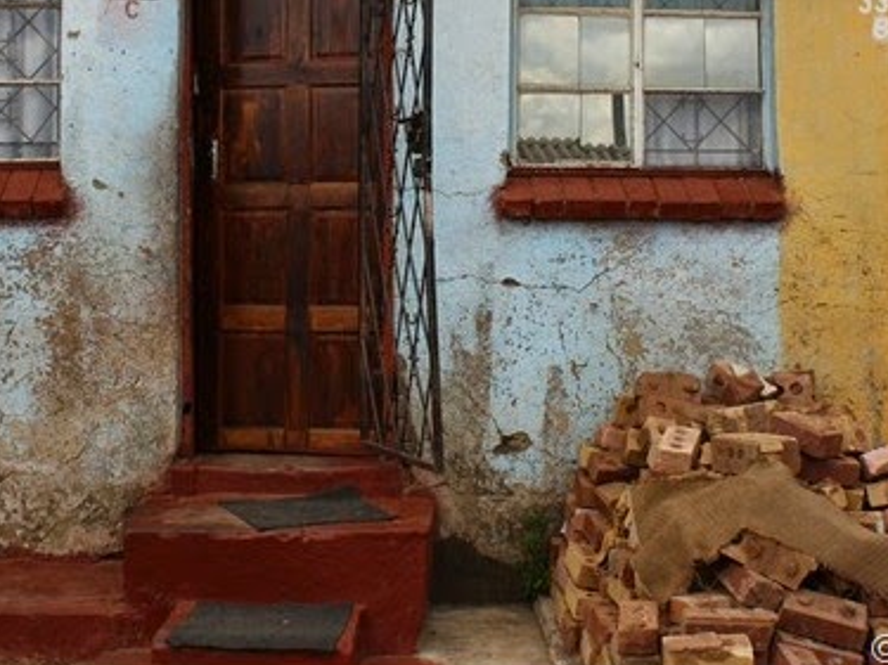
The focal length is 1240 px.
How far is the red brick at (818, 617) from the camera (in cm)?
444.1
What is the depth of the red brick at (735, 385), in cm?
546.5
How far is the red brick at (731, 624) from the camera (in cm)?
442.6
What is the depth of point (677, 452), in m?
5.00
